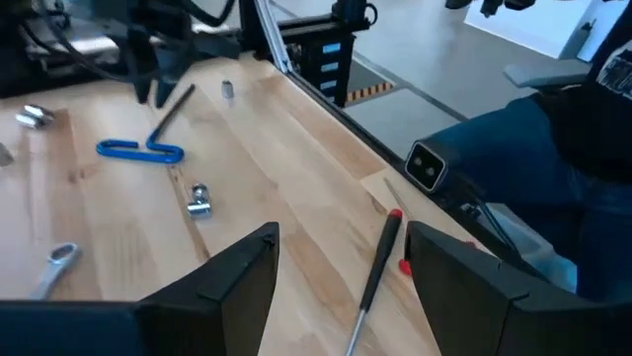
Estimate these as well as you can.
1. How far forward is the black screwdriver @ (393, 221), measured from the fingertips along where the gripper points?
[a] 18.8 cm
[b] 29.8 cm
a
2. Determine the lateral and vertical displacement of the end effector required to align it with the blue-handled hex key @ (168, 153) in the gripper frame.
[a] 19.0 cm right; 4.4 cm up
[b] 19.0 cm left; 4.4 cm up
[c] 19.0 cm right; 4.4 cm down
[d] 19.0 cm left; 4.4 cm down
d
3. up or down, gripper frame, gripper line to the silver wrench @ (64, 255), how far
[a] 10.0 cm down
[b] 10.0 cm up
a
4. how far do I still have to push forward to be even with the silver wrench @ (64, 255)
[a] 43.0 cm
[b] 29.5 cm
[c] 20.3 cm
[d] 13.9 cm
d
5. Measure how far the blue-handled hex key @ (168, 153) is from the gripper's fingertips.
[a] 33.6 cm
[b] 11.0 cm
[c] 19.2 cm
a
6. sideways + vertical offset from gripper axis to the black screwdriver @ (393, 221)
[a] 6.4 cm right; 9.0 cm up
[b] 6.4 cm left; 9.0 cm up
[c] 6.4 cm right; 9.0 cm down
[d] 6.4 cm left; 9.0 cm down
c
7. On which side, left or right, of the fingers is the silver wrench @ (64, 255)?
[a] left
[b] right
a
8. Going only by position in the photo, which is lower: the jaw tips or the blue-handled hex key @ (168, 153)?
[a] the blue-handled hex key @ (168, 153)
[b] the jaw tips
b
